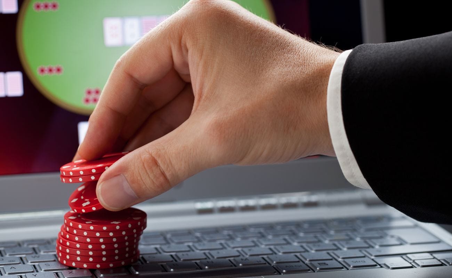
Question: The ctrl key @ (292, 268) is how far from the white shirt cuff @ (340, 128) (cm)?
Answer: They're about 7.4 cm apart.

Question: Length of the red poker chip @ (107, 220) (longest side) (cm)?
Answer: 4.0 cm end to end.

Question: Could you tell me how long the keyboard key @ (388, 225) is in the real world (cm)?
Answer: I'd say 3.2 cm.

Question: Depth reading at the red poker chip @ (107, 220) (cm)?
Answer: Depth: 36.2 cm.

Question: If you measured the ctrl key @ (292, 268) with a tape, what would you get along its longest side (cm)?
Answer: Around 1.8 cm long.

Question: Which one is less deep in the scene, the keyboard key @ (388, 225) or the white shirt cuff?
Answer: The nearer one is the white shirt cuff.

